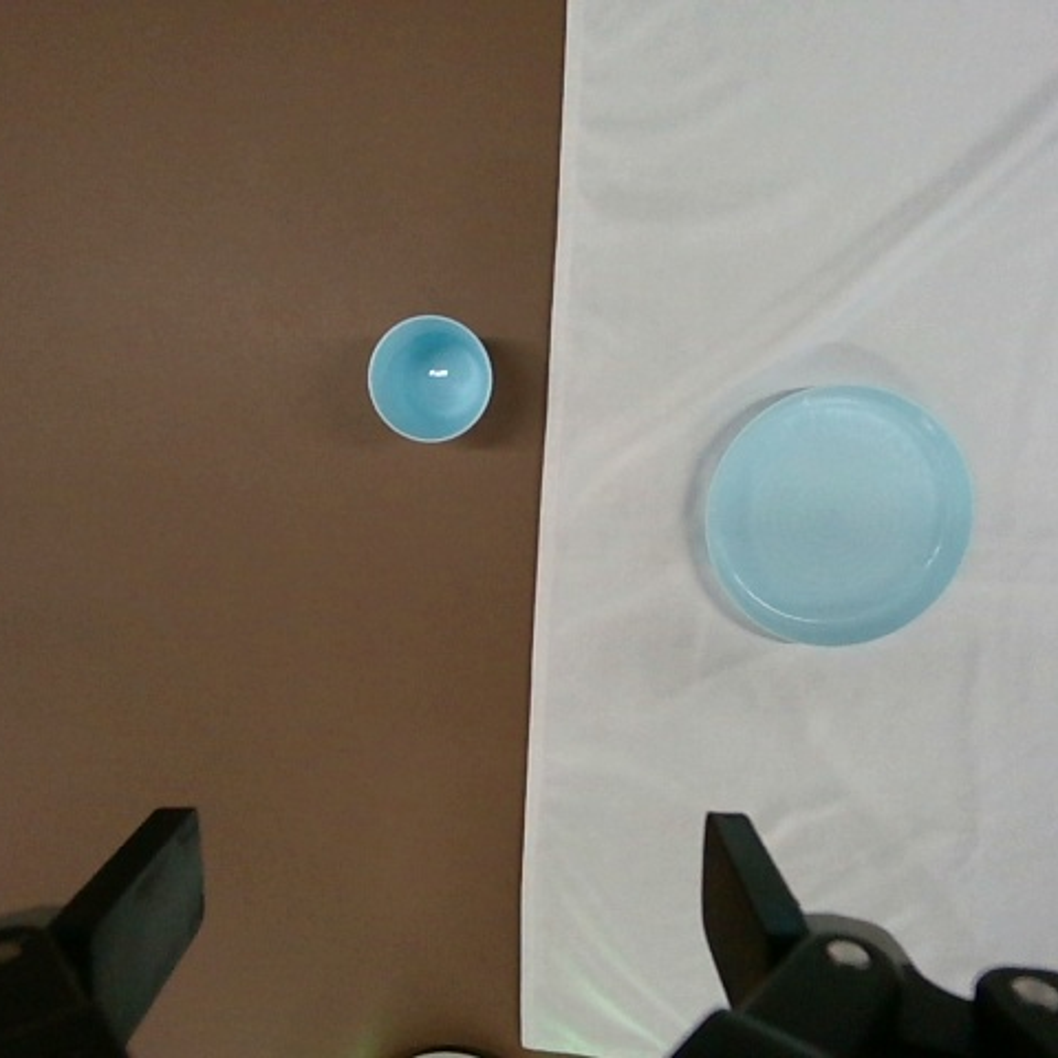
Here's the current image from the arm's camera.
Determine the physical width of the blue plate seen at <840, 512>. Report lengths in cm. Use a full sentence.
The width of the blue plate seen at <840, 512> is 19.2 cm.

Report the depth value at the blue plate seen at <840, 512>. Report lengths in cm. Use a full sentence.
The blue plate seen at <840, 512> has a depth from the camera of 60.2 cm.

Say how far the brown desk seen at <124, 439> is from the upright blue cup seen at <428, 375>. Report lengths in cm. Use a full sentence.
The actual distance between the brown desk seen at <124, 439> and the upright blue cup seen at <428, 375> is close to 22.9 cm.

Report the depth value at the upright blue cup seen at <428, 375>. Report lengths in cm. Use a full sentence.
The distance between the lens and the upright blue cup seen at <428, 375> is 59.9 cm.

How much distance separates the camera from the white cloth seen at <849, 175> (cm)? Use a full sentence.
The z-distance from the camera to the white cloth seen at <849, 175> is 56.9 cm.

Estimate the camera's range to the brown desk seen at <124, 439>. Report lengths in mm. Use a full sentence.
The distance from the camera to the brown desk seen at <124, 439> is 620 mm.

